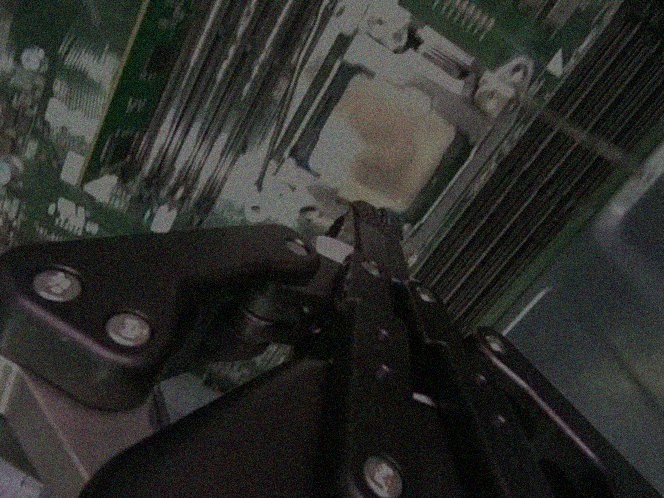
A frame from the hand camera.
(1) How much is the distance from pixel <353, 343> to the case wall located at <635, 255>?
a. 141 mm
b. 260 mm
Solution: a
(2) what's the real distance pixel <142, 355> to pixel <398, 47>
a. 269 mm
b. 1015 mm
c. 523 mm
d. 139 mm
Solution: d
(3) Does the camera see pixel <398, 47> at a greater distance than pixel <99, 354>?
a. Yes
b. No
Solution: a
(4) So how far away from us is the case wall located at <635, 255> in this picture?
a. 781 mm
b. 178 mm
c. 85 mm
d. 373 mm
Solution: b
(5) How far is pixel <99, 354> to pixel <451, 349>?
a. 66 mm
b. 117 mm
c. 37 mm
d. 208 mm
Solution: a
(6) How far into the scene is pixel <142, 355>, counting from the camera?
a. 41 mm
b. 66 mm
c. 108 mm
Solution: b
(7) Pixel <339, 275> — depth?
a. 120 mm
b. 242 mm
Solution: a
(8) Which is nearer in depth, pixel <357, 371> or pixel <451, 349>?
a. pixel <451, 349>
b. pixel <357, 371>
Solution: b
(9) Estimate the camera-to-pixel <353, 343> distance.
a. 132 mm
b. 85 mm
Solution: b
